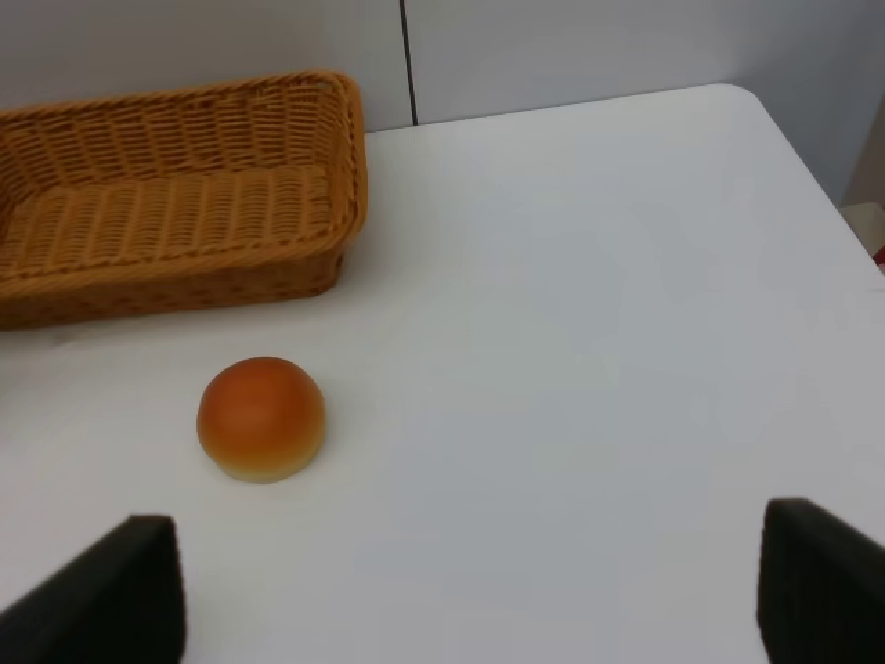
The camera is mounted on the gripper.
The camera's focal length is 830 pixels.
What's the actual width across the peach-like fruit? Use inches. Leave out the unit.
=> 2.6
